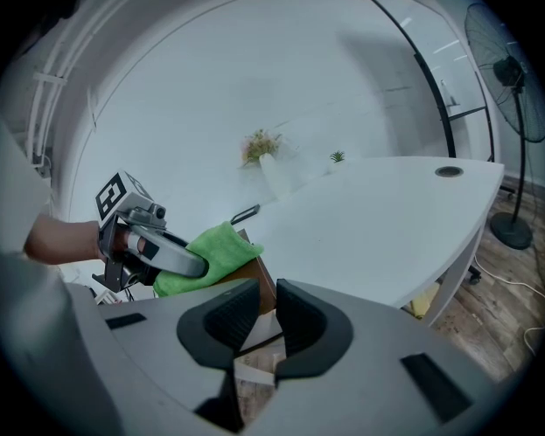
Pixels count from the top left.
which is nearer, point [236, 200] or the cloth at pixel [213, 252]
The cloth at pixel [213, 252] is in front.

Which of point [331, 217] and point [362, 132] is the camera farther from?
It would be point [362, 132].

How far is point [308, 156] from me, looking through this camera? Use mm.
It's 588 millimetres away.

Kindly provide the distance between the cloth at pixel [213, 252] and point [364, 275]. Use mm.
roughly 171 millimetres

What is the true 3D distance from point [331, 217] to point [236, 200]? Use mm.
I get 517 millimetres.

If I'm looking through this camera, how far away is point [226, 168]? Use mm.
The depth is 608 millimetres.

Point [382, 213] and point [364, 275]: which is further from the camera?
Point [382, 213] is the farther one.

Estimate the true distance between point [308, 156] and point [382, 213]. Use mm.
About 497 millimetres, straight-line.

